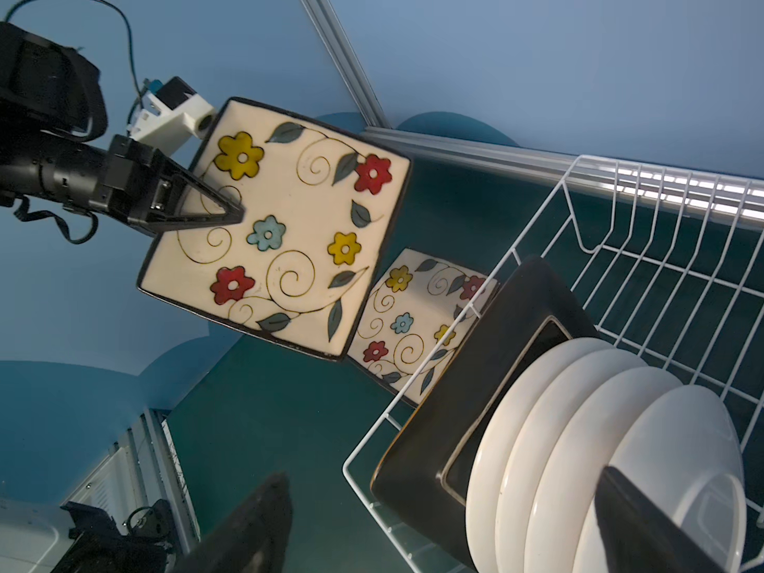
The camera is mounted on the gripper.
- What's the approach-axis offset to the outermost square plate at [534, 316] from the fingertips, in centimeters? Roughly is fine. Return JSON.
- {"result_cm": 16}
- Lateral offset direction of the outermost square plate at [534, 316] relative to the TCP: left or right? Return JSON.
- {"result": "right"}
